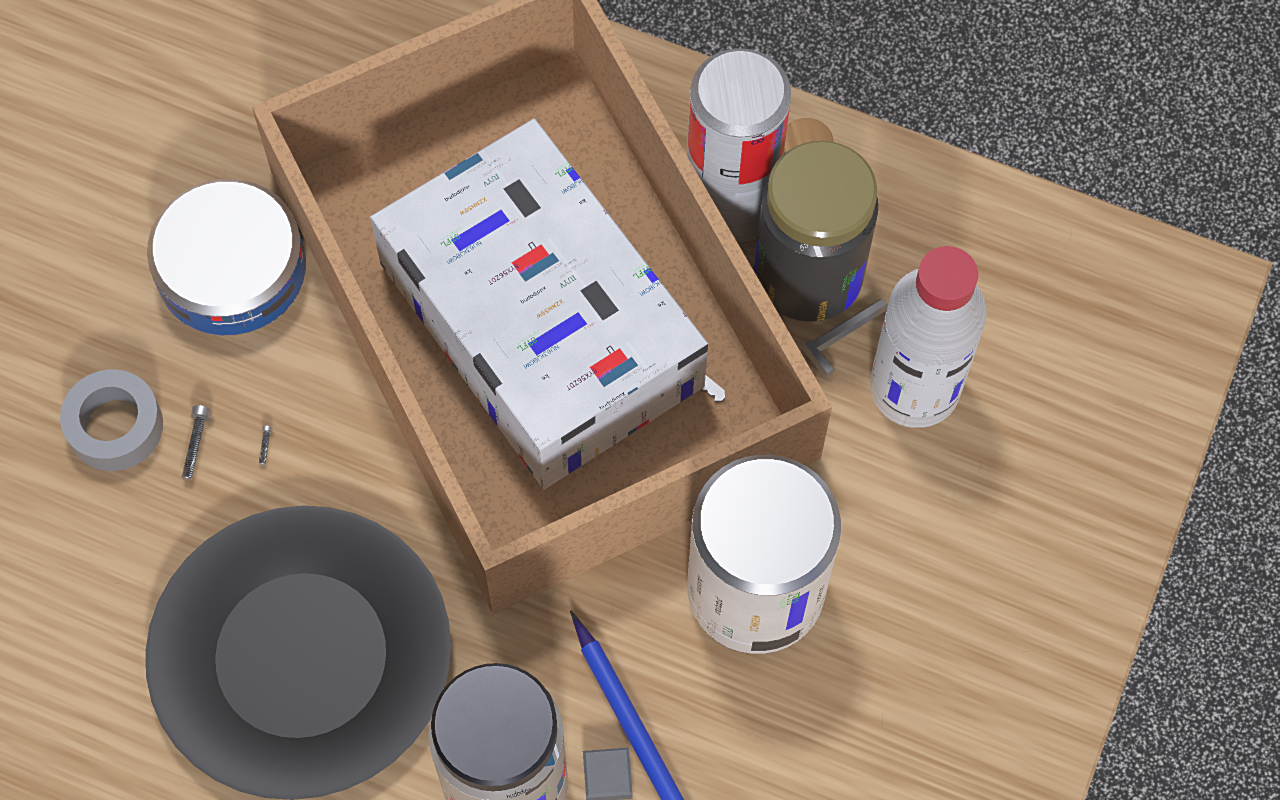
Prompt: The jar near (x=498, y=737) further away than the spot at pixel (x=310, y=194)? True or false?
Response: False.

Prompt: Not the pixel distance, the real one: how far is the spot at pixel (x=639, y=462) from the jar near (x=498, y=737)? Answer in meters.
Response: About 0.23 meters.

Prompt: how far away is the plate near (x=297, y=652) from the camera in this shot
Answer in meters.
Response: About 1.24 meters.

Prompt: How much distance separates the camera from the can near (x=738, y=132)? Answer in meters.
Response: About 1.21 meters.

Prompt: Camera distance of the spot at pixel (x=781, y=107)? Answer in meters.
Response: About 1.22 meters.

